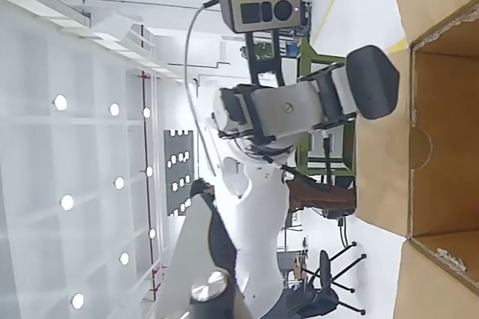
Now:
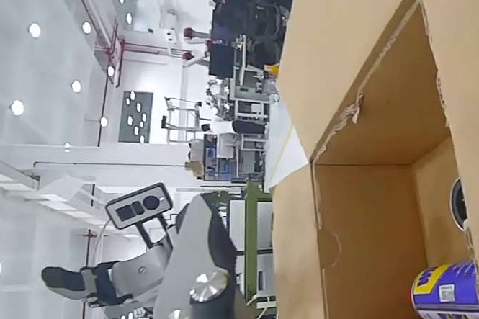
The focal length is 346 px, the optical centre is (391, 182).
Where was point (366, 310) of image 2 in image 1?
[450, 212]
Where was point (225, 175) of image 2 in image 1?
hidden
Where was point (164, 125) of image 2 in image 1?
out of view
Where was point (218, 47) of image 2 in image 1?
out of view
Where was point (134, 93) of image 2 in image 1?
out of view
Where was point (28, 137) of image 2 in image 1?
out of view
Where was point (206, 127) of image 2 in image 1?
out of view
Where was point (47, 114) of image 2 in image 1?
out of view
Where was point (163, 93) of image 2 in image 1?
out of view
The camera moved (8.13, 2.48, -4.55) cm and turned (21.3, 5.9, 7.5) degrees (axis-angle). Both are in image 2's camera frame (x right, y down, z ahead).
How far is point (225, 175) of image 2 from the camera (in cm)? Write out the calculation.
Match in image 1: hidden, so can't triangulate
Depth by eye ≈ 520.8 cm
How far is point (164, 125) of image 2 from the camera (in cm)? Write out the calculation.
Match in image 1: out of view, so can't triangulate
Depth by eye ≈ 578.0 cm
